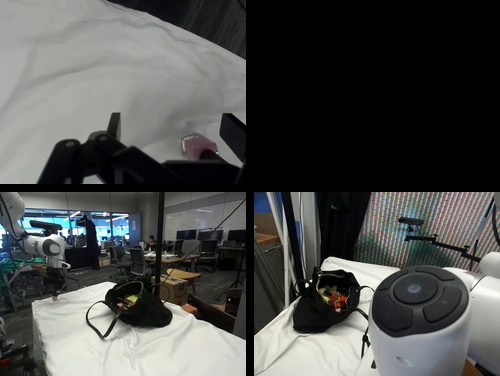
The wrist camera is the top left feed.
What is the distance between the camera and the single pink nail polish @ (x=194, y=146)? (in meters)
0.201
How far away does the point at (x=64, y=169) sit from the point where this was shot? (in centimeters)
8.9
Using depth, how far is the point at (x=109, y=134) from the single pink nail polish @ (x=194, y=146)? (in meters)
0.124
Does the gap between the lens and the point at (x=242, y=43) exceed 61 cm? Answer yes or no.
Yes.
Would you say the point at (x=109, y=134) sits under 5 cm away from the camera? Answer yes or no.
No.
